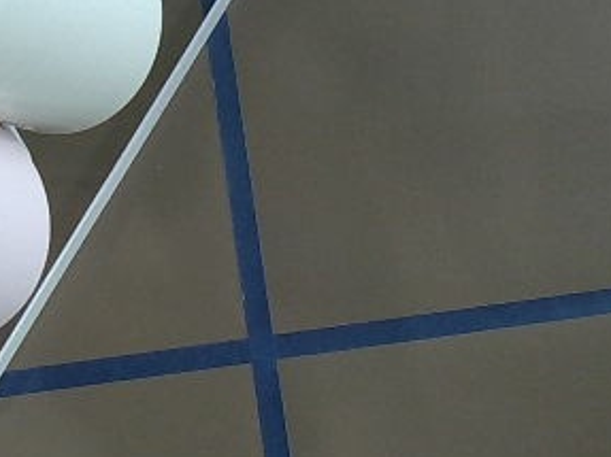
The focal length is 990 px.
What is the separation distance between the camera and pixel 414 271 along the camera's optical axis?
39.9 cm

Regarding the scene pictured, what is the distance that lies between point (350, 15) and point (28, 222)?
7.36 inches

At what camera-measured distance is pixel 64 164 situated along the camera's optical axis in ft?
1.317

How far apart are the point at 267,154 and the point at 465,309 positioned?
102mm

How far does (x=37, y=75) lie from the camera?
0.898 feet

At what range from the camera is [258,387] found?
0.386 meters

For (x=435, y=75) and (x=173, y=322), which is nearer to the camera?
(x=173, y=322)

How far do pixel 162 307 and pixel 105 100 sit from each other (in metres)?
0.110

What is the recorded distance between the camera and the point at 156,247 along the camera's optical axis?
15.62 inches

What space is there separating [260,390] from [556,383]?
11.7 centimetres

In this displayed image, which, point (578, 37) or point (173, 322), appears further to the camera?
point (578, 37)

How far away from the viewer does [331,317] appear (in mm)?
394

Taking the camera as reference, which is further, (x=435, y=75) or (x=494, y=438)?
(x=435, y=75)

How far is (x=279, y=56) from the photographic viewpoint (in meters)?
0.417

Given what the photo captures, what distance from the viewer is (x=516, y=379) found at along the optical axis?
391mm

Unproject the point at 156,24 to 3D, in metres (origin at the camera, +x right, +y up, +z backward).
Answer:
(-0.047, 0.063, -0.313)

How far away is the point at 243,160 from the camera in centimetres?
40.6

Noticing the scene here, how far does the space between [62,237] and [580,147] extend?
0.700ft

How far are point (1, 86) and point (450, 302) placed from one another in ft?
0.663

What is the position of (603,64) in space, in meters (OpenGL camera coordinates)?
(0.123, 0.067, -0.422)

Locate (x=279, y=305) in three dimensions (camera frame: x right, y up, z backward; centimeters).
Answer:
(-1.0, -3.1, -39.4)
